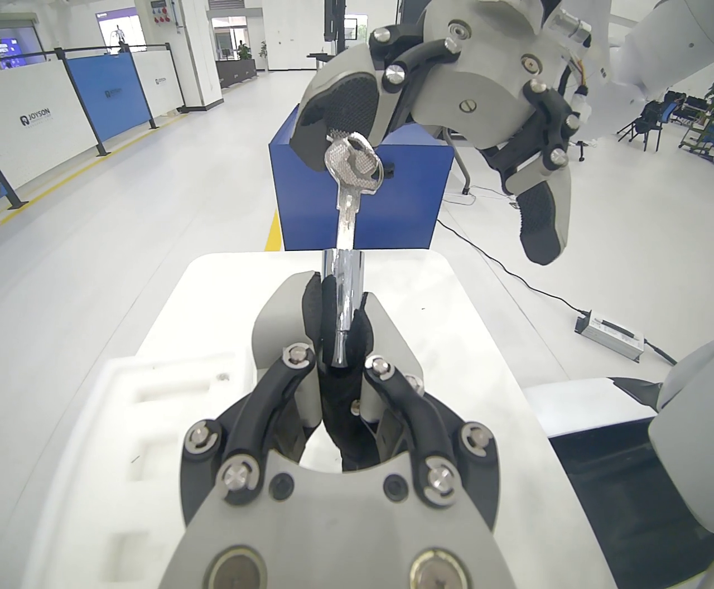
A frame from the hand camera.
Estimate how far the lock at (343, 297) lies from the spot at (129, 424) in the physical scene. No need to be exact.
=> 0.4 metres
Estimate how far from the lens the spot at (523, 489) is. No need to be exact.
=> 0.3 metres
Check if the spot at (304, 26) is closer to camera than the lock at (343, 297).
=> no
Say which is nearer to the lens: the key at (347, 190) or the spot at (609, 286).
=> the key at (347, 190)
